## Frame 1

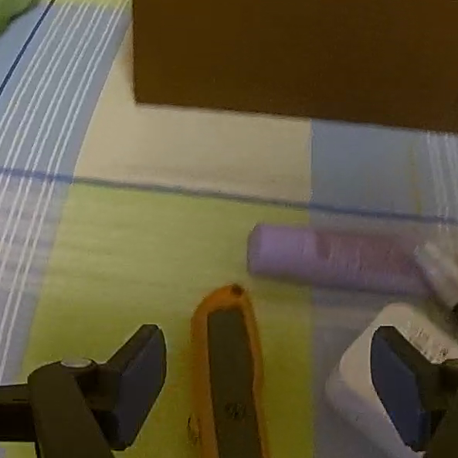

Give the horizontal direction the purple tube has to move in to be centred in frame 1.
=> Left.
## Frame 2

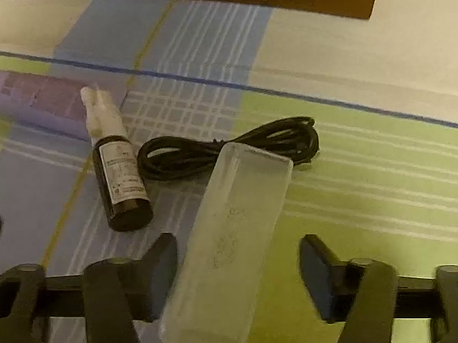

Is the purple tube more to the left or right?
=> Left.
